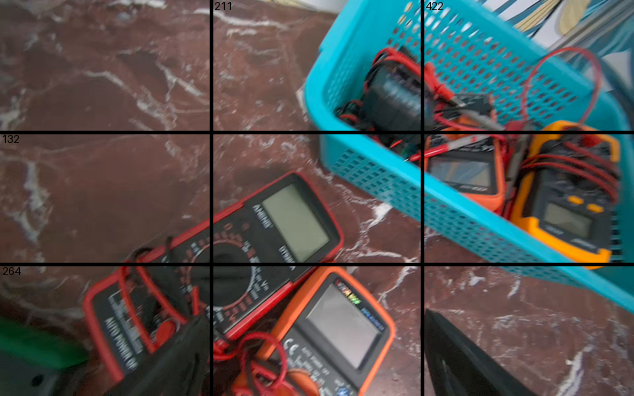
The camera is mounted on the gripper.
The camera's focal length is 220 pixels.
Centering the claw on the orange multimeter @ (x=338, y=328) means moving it 1.8 cm to the right and 7.7 cm down.
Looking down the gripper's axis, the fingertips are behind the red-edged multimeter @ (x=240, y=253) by 7.9 cm.
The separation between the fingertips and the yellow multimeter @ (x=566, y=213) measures 27.5 cm.
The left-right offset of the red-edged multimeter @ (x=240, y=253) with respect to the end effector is 6.1 cm to the left.
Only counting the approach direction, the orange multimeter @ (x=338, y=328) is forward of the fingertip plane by 4.9 cm.
